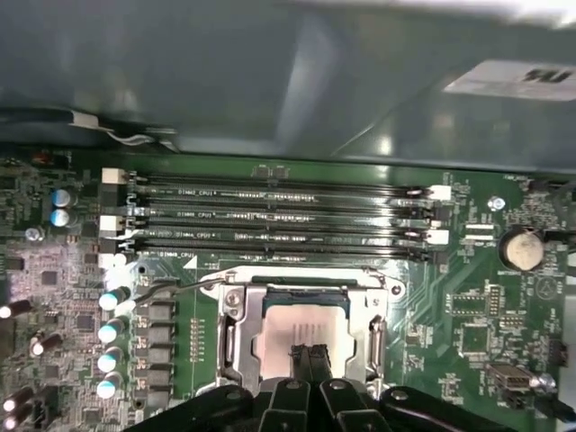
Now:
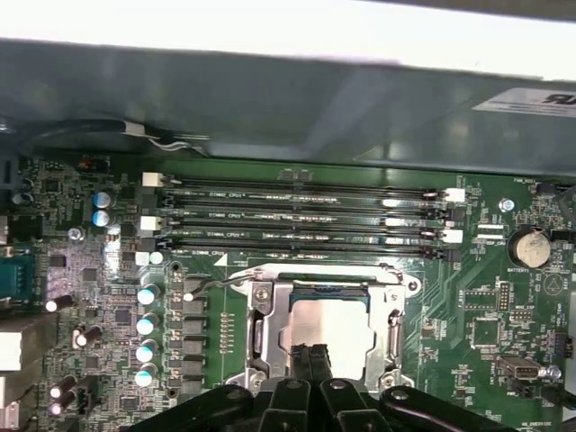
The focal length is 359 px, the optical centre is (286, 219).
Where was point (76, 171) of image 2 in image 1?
[34, 167]
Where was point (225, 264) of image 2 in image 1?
[195, 266]
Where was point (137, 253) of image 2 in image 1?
[100, 255]
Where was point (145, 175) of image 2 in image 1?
[104, 171]
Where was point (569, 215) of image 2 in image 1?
[563, 214]
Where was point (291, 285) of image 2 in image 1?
[264, 289]
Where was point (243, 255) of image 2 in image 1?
[214, 257]
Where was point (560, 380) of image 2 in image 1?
[554, 389]
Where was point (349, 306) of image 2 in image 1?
[328, 311]
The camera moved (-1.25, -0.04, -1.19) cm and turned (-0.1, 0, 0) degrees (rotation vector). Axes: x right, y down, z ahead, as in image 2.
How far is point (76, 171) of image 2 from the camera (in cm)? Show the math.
Match in image 1: (34, 167)
Lens distortion: small
With the camera's turn undone = (34, 167) rotated by (0.1, 0, 0) degrees = (34, 166)
Shift in x = 34 - 76 = -42 px
Pixels from centre = 34 - 286 = -252 px
Depth = (focal length · move right - pixels from centre · move ahead) / shift = (359 · (-1.25) - (-252) · (-1.19)) / (-42) = (-448.75 - 299.88) / (-42) = -748.63 / (-42) = 17.8 cm
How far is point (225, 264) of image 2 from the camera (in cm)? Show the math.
Match in image 1: (195, 266)
Lens distortion: small
With the camera's turn undone = (195, 266) rotated by (0.1, 0, 0) degrees = (195, 265)
Shift in x = 195 - 225 = -30 px
Pixels from centre = 195 - 286 = -91 px
Depth = (focal length · move right - pixels from centre · move ahead) / shift = (359 · (-1.25) - (-91) · (-1.19)) / (-30) = (-448.75 - 108.29) / (-30) = -557.04 / (-30) = 18.6 cm
